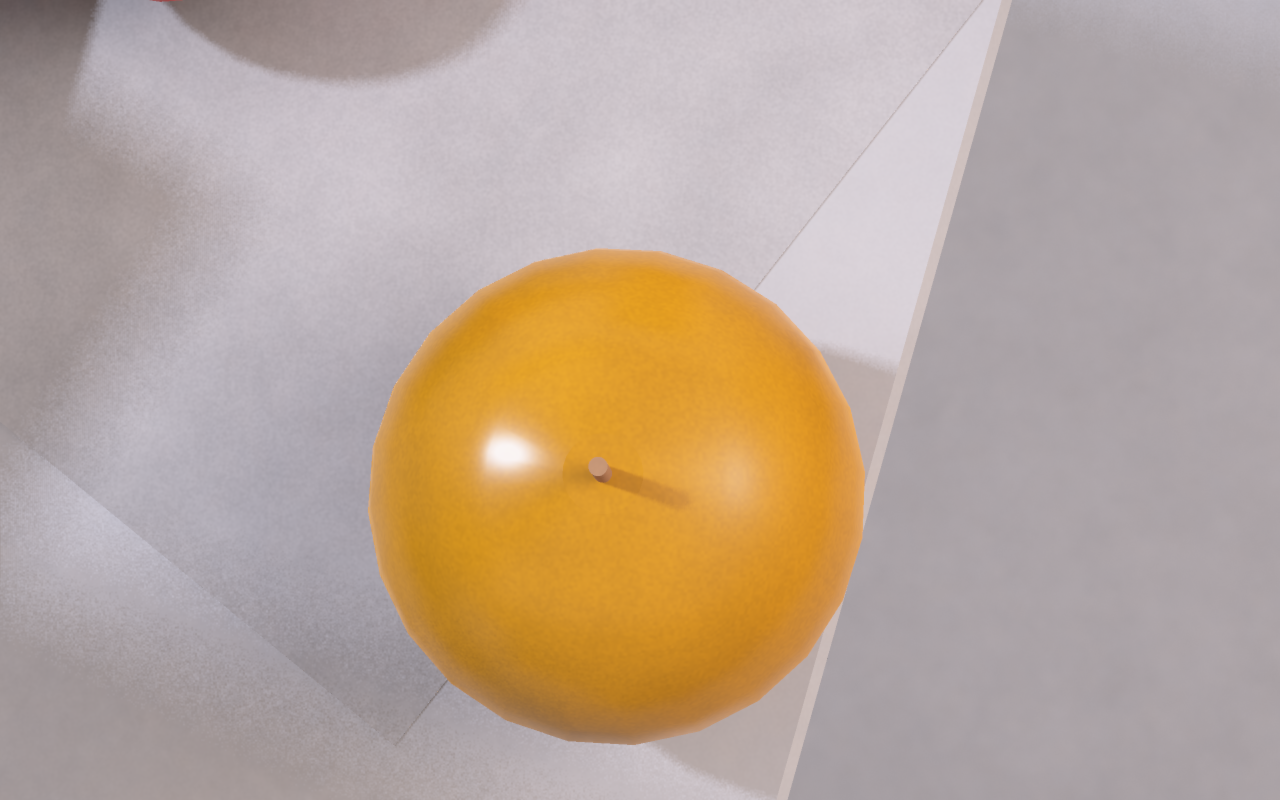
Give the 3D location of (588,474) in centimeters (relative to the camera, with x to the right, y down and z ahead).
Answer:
(-0.7, 1.0, 23.0)

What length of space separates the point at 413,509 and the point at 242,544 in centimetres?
7.4

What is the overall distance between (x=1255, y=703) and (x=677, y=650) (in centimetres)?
106.5

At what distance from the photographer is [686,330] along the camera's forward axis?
0.783 ft

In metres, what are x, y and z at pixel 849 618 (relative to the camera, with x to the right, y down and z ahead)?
(0.150, 0.156, 1.212)

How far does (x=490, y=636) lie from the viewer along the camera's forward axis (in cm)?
23.7

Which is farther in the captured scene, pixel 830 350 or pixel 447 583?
pixel 830 350

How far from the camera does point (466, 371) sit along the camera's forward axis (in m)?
0.240

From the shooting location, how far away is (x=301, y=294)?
0.308 meters

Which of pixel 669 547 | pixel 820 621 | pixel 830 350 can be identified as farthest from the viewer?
pixel 830 350

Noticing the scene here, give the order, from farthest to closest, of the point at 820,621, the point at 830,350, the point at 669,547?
the point at 830,350 → the point at 820,621 → the point at 669,547

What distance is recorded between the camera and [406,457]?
24.3 cm

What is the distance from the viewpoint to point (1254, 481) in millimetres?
1214

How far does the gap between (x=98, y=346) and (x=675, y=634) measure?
135 mm

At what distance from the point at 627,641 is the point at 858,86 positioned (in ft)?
0.411

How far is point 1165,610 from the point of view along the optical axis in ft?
3.950

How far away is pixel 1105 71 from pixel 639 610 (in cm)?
111.7

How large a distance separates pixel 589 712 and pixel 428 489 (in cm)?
3.9

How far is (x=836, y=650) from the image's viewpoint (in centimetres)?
121.0

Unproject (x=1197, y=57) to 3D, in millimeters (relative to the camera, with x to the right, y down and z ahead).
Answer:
(413, -254, 1257)

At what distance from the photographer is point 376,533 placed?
0.252 meters

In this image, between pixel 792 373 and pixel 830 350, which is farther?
pixel 830 350
